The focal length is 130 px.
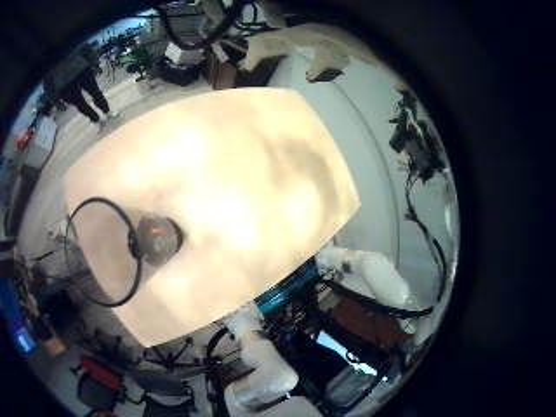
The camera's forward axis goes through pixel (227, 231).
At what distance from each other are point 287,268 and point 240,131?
0.50 m

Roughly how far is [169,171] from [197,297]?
1.252ft

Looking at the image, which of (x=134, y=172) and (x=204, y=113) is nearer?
(x=134, y=172)

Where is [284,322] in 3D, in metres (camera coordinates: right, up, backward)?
(0.283, -0.451, -0.524)

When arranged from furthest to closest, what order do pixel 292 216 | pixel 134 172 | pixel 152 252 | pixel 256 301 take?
1. pixel 256 301
2. pixel 292 216
3. pixel 134 172
4. pixel 152 252

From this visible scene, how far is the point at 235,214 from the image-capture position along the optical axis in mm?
374

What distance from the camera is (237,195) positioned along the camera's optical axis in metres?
0.37

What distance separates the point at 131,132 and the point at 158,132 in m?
0.11

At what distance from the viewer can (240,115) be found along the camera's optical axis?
36.9cm

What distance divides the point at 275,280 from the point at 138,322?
486 mm

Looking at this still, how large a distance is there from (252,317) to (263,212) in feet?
1.20

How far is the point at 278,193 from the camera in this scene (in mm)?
400

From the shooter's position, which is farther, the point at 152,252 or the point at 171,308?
the point at 171,308

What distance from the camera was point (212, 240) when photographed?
1.192 ft

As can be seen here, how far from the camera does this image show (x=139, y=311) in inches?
12.70

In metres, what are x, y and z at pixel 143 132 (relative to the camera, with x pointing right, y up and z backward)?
(-0.271, 0.321, -0.309)

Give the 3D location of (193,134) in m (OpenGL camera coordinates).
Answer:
(-0.103, 0.304, -0.342)

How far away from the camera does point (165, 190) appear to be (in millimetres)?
334

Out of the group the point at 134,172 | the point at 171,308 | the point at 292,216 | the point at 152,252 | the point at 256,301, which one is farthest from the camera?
the point at 256,301

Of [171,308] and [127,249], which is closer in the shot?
[127,249]

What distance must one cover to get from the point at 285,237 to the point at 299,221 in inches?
3.18

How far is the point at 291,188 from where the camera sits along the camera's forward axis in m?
0.41

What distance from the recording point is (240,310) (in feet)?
1.36
